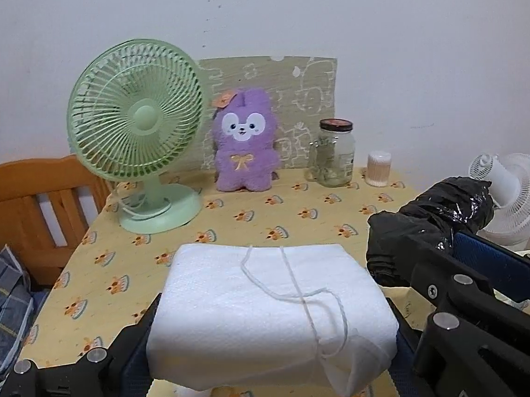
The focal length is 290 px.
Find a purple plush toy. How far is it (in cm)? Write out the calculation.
Pixel: (244, 127)
Endpoints: (216, 142), (274, 138)
Size in pixels = √((274 - 216)² + (142 - 138)²) = 58 px
Real size ≈ 12.2 cm
Distance = focal length · real size / size in pixels = 290 · 12.2 / 58 = 61.0 cm
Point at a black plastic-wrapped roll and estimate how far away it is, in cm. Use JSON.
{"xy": [456, 205], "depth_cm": 14.1}
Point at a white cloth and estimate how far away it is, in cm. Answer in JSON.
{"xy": [218, 331], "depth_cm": 8.0}
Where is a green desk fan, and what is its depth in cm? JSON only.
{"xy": [135, 108], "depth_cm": 33.1}
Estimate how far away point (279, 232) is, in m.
0.48
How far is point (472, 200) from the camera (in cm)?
14.1
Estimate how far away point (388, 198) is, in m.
0.57
